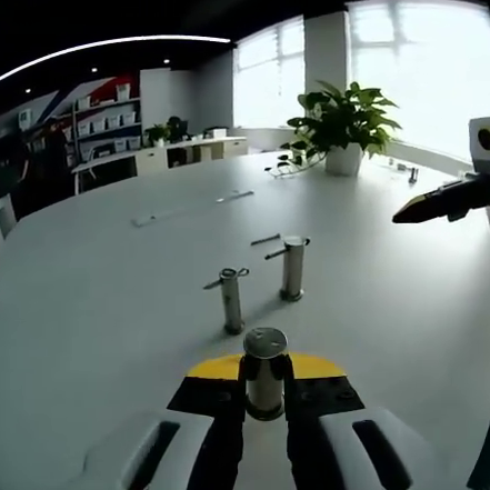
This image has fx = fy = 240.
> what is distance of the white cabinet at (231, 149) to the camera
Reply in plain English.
The z-distance from the camera to the white cabinet at (231, 149) is 3082 millimetres.
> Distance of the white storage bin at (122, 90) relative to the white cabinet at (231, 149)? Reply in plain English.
As the crow flies, the white cabinet at (231, 149) to the white storage bin at (122, 90) is 3092 millimetres.
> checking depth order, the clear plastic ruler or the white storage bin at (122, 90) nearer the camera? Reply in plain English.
In this photo, of the clear plastic ruler and the white storage bin at (122, 90), the one closer to the camera is the clear plastic ruler.
